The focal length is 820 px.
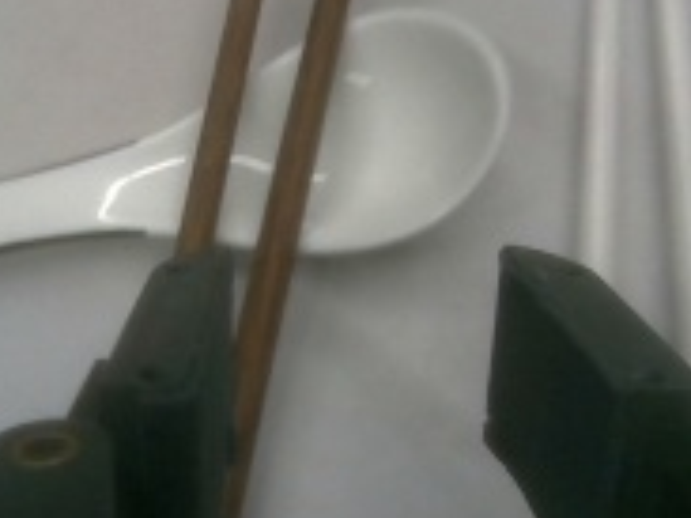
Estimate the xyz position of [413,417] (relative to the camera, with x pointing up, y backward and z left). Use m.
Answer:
(-0.028, -0.148, -0.012)

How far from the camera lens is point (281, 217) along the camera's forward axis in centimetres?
14.8

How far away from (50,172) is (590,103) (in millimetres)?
103

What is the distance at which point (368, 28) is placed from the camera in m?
0.15

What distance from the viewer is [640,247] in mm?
153

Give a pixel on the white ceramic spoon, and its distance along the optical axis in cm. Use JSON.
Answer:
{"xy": [379, 149], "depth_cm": 14.8}

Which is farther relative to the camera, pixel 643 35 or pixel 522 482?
pixel 643 35

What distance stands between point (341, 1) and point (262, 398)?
0.08 m

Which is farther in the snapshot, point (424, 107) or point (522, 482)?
point (424, 107)

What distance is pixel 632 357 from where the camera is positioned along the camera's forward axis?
0.08 m

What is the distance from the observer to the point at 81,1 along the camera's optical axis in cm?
17.7

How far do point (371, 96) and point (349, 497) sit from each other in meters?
0.07

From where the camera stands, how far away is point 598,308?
86 millimetres

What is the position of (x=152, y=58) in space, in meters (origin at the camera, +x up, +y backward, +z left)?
(0.042, -0.172, 0.041)

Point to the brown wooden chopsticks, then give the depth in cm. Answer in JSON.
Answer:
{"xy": [292, 141], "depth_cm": 15.2}

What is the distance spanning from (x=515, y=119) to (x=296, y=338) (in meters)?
0.06

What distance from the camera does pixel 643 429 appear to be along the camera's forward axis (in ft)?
0.24

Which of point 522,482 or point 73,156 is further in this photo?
point 73,156

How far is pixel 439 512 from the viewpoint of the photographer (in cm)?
14.4
